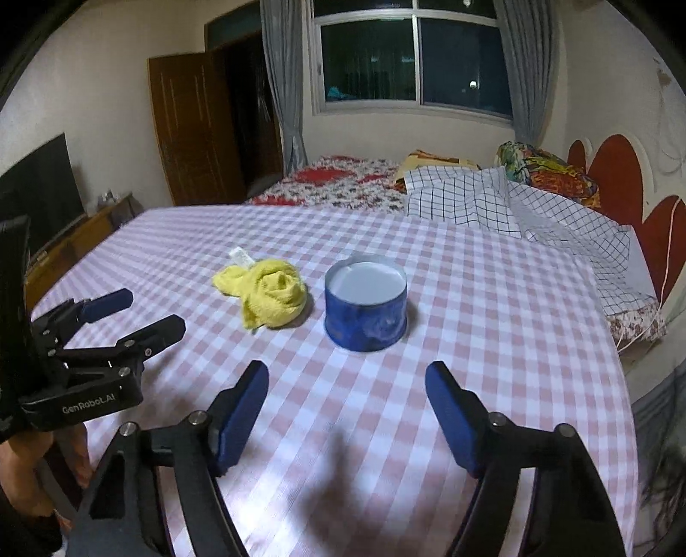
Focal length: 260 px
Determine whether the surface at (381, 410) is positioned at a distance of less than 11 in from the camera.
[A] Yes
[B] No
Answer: [A]
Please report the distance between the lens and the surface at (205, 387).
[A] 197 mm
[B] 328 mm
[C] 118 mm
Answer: [A]
